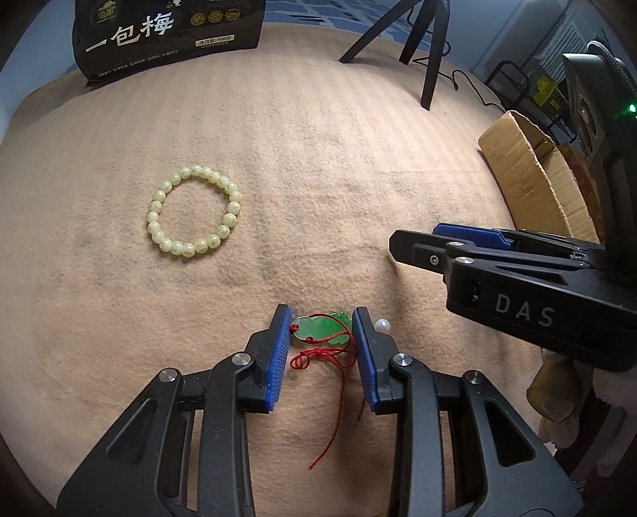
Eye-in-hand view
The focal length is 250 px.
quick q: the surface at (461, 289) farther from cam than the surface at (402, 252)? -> no
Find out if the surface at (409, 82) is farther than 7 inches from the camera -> yes
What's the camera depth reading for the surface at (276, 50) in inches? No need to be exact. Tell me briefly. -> Close to 9 inches.
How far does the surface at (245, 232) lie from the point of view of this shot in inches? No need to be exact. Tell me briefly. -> Approximately 5 inches.
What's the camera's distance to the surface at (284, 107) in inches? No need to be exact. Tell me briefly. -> 7 inches.
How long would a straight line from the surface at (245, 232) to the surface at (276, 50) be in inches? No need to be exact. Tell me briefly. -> ~10 inches
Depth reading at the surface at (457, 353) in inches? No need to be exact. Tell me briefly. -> Depth: 5 inches.
